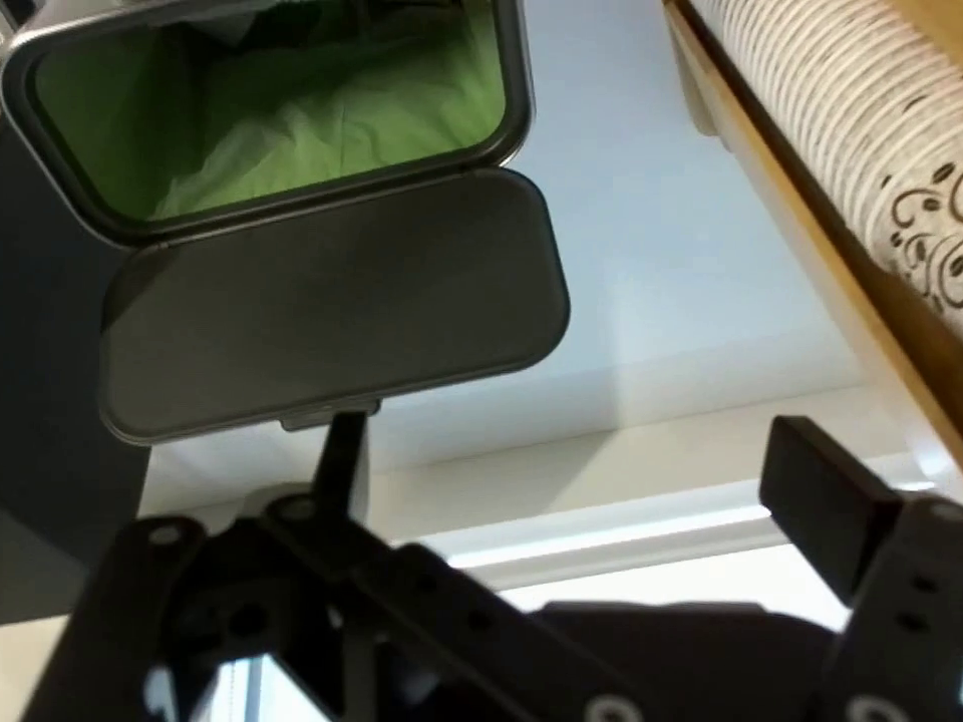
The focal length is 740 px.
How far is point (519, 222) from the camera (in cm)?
35.3
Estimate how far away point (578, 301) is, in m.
0.762
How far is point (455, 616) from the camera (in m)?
0.085
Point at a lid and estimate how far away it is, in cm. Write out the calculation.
Position in the image: (368, 299)
Endpoints: (104, 365), (557, 256)
Span in pixels = sqrt((557 - 104)**2 + (365 - 256)**2) = 466 px
Actual span ~ 22.9 cm
Depth = focal length * actual span / span in pixels = 740 * 22.9 / 466 = 36.4 cm
